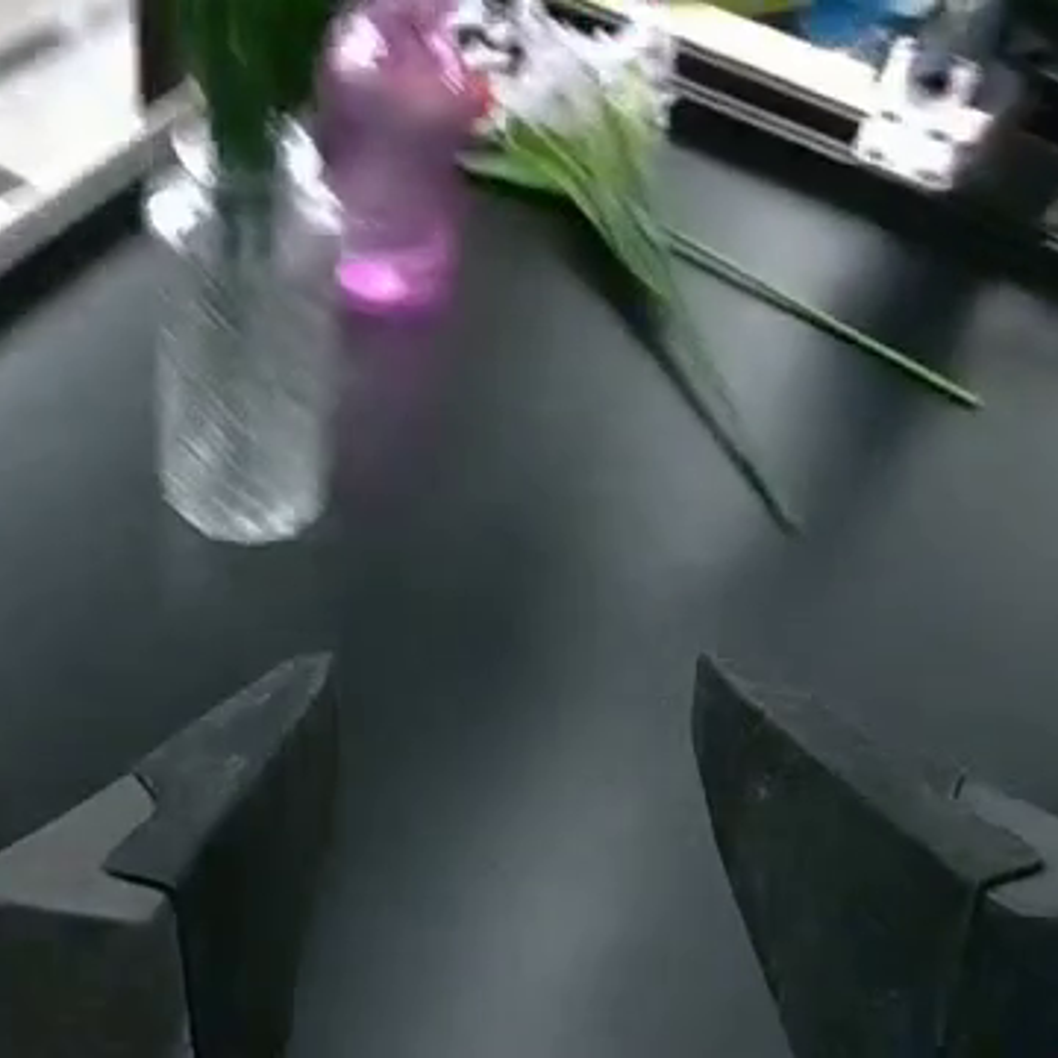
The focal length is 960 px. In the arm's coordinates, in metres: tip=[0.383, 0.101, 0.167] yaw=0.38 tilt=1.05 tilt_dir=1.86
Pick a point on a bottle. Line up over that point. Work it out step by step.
Bottle: at (398, 98)
Going straight down, the gripper lands at: (377, 1044)
Gap right in the picture ≈ -0.014 m (measured parallel to the ground, though from here the point appears right of the landing spot)
Gap up in the picture ≈ 0.290 m
Picture right, in the arm's axes = (cos(yaw), sin(yaw)) = (cos(0.38), sin(0.38)) = (0.929, 0.371)
Picture up, in the arm's axes = (-sin(yaw), cos(yaw)) = (-0.371, 0.929)
Move = gap right × picture right + gap up × picture up = -0.014 × (0.929, 0.371) + 0.290 × (-0.371, 0.929) = (-0.121, 0.264) m
New position = tip + move = (0.383, 0.101) + (-0.121, 0.264) = (0.262, 0.365) m
Length of the move = √((-0.121)² + 0.264²) = 0.290 m
Lined up to begin with (within 0.02 m)? 0.290 ≥ 0.02, so no
